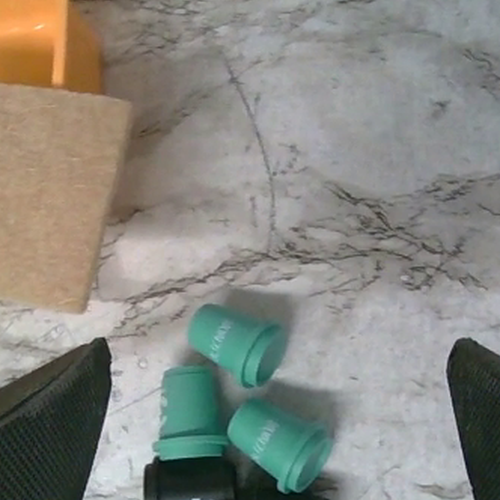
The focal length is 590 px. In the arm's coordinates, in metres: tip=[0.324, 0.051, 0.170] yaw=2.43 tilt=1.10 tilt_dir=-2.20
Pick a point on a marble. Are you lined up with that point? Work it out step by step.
Marble: at (402, 157)
Spot straight below the gripper: (329, 389)
Gap right in the image ≈ 0.042 m
Gap up in the image ≈ 0.120 m
Image right, in the arm's axes = (cos(yaw), sin(yaw)) = (cos(2.43), sin(2.43)) = (-0.757, 0.653)
Image up, in the arm's axes = (-sin(yaw), cos(yaw)) = (-0.653, -0.757)
Move = gap right · image right + gap up · image up = 0.042 · (-0.757, 0.653) + 0.120 · (-0.653, -0.757) = (-0.110, -0.063) m
Goal = tip + move = (0.324, 0.051) + (-0.110, -0.063) = (0.214, -0.012) m
Length of the move = √((-0.110)² + (-0.063)²) = 0.127 m
Lined up (within 0.02 m)? 0.127 ≥ 0.02, so no
